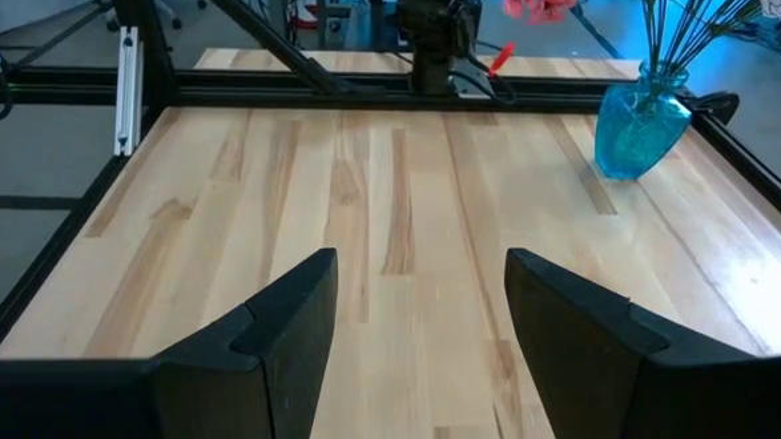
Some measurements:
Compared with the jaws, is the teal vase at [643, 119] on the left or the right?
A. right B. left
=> A
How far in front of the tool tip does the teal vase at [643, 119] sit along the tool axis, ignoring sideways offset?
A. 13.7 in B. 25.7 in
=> A
